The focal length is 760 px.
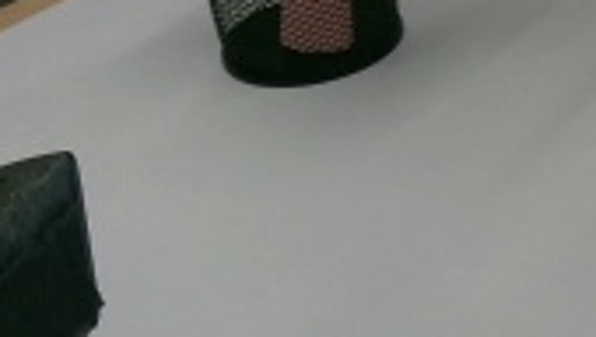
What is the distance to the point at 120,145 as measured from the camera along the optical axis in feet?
1.03

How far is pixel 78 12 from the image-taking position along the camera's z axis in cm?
45.4

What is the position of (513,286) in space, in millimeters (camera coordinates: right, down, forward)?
(59, 32, 202)

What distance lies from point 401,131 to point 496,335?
107 mm

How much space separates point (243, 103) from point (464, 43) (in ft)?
0.32

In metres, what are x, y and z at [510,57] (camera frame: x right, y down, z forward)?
(0.088, -0.045, 0.310)

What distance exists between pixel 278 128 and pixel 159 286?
0.294ft

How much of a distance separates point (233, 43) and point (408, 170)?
0.11m

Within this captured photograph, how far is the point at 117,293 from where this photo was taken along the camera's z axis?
237 millimetres

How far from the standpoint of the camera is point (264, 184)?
10.58 inches

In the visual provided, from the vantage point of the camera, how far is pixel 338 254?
229mm

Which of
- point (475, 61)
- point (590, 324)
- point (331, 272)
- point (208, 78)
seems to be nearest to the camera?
point (590, 324)

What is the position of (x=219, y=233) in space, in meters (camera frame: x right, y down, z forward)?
(-0.025, 0.021, 0.251)

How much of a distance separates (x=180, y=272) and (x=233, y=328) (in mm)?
34

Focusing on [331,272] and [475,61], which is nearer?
[331,272]

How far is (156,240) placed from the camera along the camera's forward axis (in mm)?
254

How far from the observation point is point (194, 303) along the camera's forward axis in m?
0.23

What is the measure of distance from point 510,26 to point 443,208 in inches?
5.19

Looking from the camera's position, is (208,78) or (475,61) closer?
(475,61)

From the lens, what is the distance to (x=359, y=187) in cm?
25.6

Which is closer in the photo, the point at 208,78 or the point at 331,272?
the point at 331,272

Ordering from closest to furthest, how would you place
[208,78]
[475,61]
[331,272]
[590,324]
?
[590,324]
[331,272]
[475,61]
[208,78]

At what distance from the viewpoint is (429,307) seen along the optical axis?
203 mm
